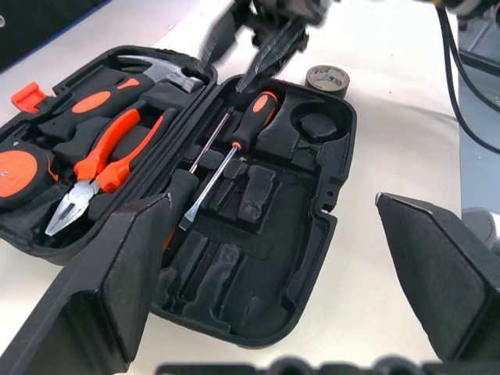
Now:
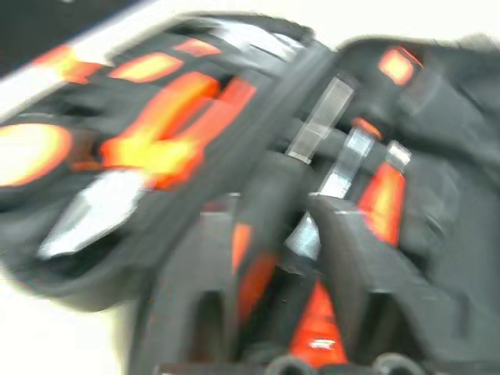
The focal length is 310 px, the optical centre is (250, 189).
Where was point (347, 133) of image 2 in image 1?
[226, 154]
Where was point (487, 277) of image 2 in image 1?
[285, 232]
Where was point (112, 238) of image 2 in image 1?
[83, 224]
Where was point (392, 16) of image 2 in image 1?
hidden
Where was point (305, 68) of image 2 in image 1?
[204, 105]
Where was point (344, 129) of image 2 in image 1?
[224, 149]
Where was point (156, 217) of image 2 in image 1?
[109, 209]
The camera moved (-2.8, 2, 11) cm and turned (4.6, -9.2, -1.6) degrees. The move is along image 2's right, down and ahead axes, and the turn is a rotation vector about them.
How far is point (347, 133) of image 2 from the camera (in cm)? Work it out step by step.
Match in image 1: (226, 154)
Lens distortion: small
Corrected for the turn = (226, 154) rotated by (-4.6, 9.2, 1.6) degrees = (277, 179)
Disparity in x = 277 − 347 = -70 px
Pixels from centre = 277 − 250 = 27 px
Depth = (focal length × move right − pixels from centre × move ahead) / disparity = (310 × (-2.8) − 27 × 11) / (-70) = (-868 − 297) / (-70) = -1165 / (-70) = 16.6 cm
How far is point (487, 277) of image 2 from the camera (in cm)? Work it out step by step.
Match in image 1: (285, 232)
Lens distortion: small
Corrected for the turn = (285, 232) rotated by (-4.6, 9.2, 1.6) degrees = (336, 261)
Disparity in x = 336 − 487 = -151 px
Pixels from centre = 336 − 250 = 86 px
Depth = (focal length × move right − pixels from centre × move ahead) / disparity = (310 × (-2.8) − 86 × 11) / (-151) = (-868 − 946) / (-151) = -1814 / (-151) = 12.0 cm
